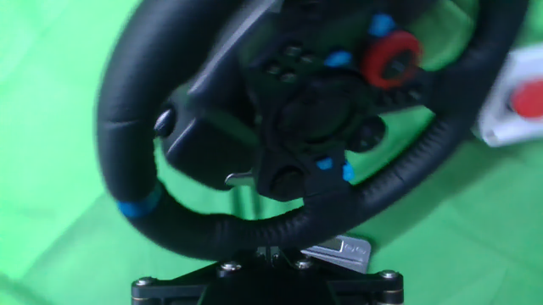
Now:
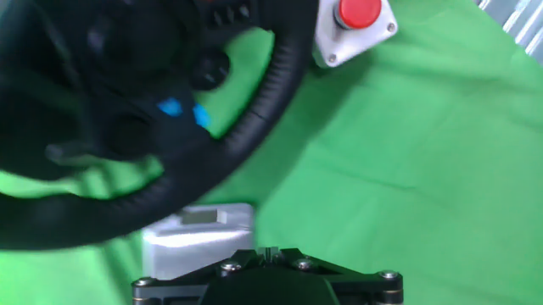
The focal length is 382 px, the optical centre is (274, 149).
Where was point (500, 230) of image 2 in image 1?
out of view
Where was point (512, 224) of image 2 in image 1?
out of view
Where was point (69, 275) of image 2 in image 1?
out of view
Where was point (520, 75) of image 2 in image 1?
out of view
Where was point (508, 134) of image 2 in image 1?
out of view
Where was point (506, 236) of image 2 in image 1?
out of view
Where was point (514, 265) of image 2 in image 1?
out of view
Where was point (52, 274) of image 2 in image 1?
out of view
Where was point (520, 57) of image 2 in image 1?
out of view
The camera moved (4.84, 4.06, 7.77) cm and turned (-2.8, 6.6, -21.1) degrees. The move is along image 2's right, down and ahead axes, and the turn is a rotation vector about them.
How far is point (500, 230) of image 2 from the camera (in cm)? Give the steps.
Match in image 1: out of view, so can't triangulate
Depth: about 42.9 cm
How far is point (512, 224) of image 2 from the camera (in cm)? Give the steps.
Match in image 1: out of view, so can't triangulate
Depth: about 42.9 cm
